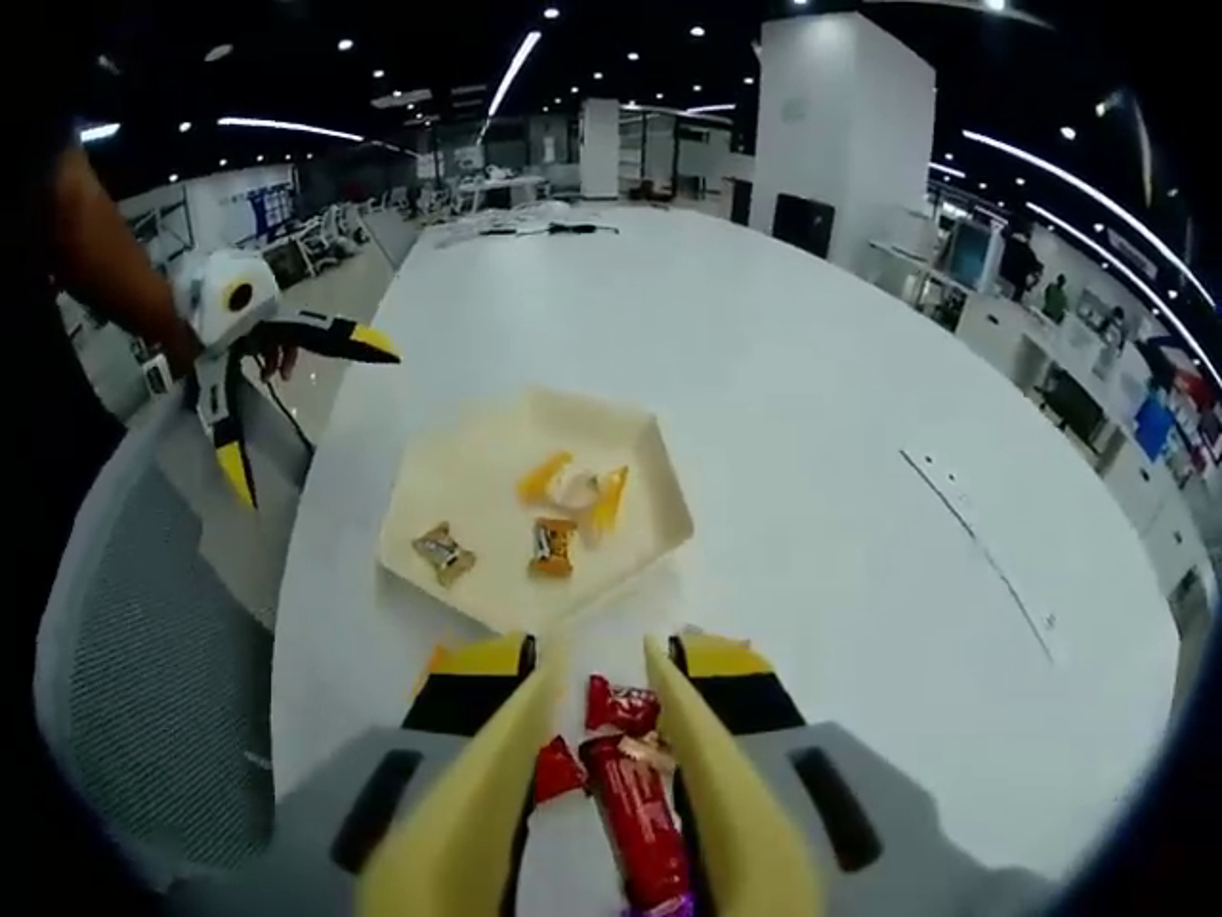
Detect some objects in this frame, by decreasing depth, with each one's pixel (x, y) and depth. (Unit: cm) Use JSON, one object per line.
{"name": "white pillar", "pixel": [600, 132], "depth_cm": 454.2}
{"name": "beige octagonal tray", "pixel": [464, 474], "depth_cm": 30.6}
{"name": "brown wrapped candy", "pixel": [552, 537], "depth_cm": 25.1}
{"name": "brown wrapped candy", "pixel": [449, 560], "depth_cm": 23.6}
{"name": "red candy bar", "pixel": [632, 711], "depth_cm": 17.2}
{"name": "brown wrapped candy", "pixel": [650, 749], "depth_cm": 15.4}
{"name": "small red wrapped candy", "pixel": [560, 772], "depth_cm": 14.7}

